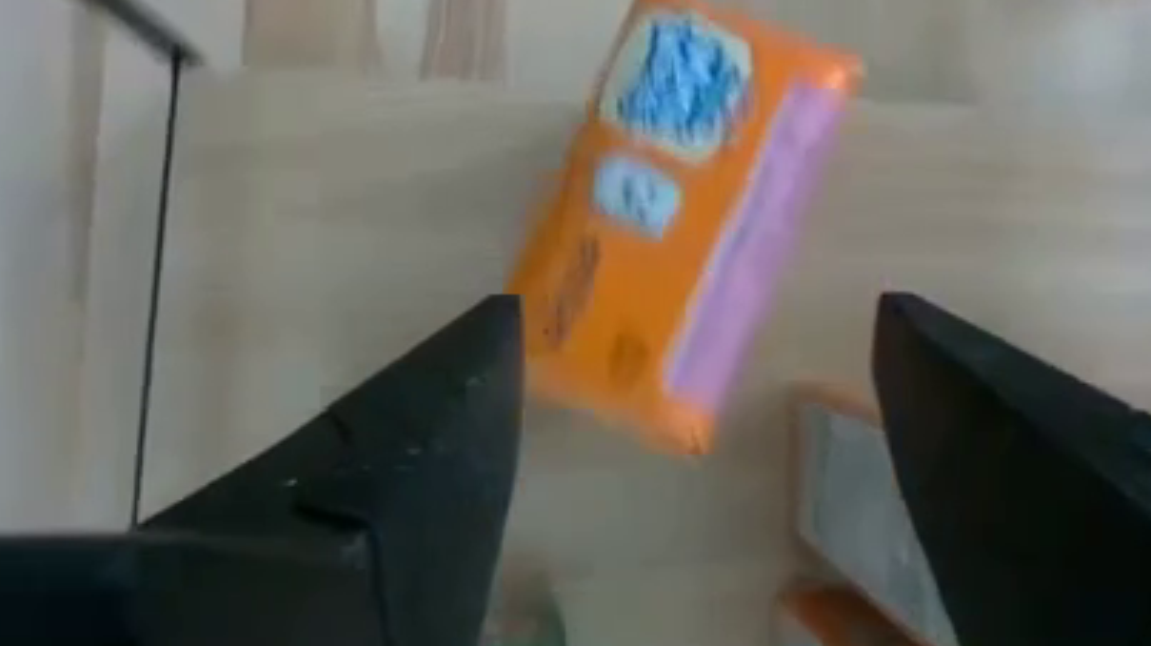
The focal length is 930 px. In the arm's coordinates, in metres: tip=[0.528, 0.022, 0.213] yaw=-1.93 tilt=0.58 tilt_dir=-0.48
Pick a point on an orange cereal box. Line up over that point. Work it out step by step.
Orange cereal box: pixel (649, 267)
Where the gripper would land: (683, 355)
Offset right in the picture: about -0.005 m
Offset up in the picture: about 0.014 m
Picture right, in the arm's axes = (cos(yaw), sin(yaw)) = (cos(-1.93), sin(-1.93)) = (-0.352, -0.936)
Picture up, in the arm's axes = (-sin(yaw), cos(yaw)) = (0.936, -0.352)
Move = offset right * picture right + offset up * picture up = -0.005 * (-0.352, -0.936) + 0.014 * (0.936, -0.352) = (0.015, 0.000) m
Target = tip + move = (0.528, 0.022) + (0.015, 0.000) = (0.543, 0.022) m
Distance to move = sqrt(0.015^2 + 0.000^2) = 0.015 m
Lined up to begin with (within 0.02 m)? 0.015 < 0.02, so yes
